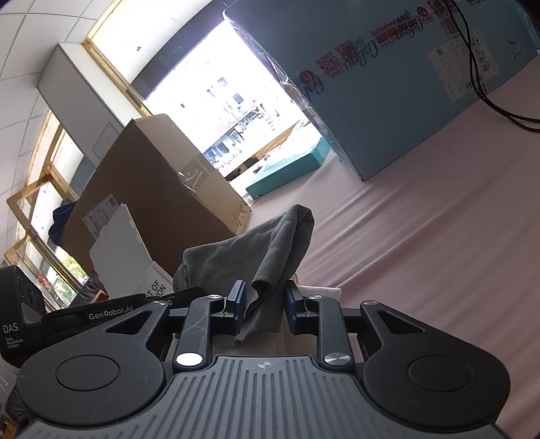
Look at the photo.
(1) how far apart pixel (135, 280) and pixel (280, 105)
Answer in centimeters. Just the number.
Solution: 333
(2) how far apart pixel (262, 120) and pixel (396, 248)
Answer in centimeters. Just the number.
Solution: 343
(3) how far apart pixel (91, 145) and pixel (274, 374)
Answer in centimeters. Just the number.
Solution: 216
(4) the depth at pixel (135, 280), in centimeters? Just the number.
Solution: 36
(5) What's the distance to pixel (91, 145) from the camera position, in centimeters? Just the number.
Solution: 159
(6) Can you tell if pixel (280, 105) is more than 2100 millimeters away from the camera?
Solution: yes
